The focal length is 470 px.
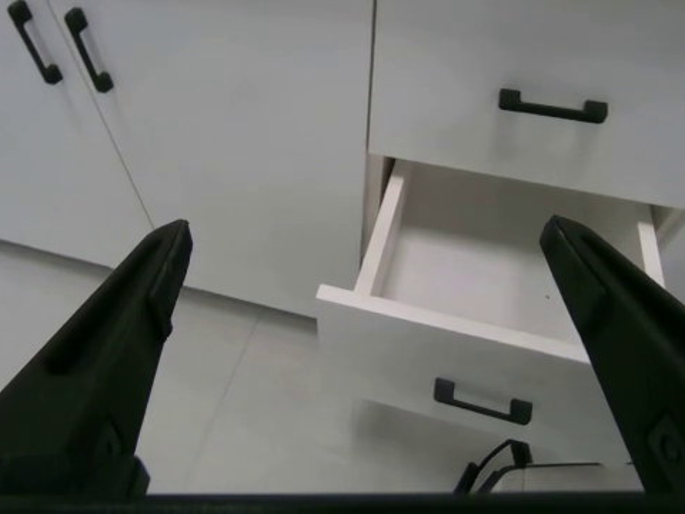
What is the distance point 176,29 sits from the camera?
52.7 cm

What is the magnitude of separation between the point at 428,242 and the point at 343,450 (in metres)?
0.425

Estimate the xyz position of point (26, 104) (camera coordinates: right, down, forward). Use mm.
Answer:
(-466, -224, 685)

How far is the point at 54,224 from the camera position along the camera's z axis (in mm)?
922

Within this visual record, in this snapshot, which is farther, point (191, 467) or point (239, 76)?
point (191, 467)

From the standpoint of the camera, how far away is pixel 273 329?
1006mm

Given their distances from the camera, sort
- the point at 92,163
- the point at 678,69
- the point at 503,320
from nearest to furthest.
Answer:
the point at 678,69, the point at 503,320, the point at 92,163

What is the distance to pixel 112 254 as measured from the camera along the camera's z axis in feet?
3.112

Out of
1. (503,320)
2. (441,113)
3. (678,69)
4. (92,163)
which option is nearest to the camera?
(678,69)

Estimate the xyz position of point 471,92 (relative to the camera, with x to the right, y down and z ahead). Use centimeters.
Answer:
(13.5, -17.2, 49.1)

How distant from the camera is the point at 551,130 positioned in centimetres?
50.1

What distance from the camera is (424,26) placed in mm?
453

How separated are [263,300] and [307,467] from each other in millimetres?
320

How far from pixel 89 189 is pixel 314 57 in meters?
0.509

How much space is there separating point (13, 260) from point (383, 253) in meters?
1.024

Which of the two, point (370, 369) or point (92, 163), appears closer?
point (370, 369)

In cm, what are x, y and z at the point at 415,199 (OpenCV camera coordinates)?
(12.1, -9.4, 77.0)

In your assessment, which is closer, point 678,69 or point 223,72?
point 678,69

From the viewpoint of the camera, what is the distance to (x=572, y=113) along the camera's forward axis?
45.9 centimetres

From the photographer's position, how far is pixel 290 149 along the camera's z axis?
2.013 ft

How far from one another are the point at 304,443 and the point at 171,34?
0.698 meters

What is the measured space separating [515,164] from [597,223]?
237 mm

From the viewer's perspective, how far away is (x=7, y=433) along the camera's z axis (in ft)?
0.221
